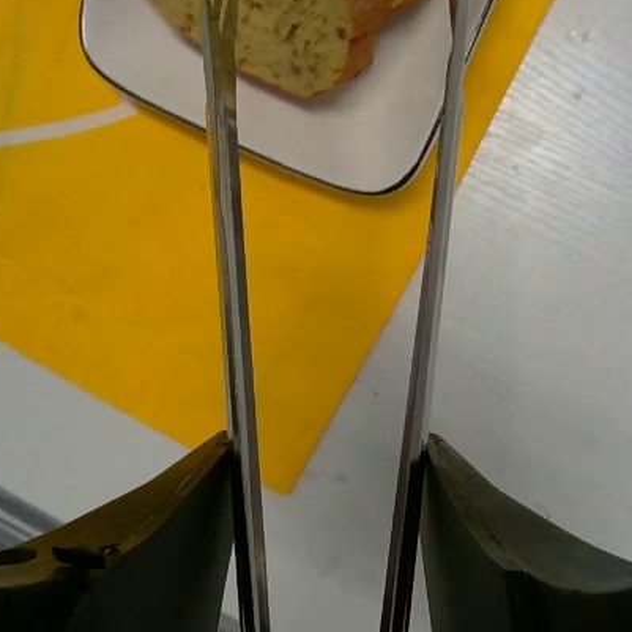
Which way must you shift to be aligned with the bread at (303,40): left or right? left
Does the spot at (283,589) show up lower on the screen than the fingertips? yes
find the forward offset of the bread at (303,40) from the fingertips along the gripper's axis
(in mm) 157
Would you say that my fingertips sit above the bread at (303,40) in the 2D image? no
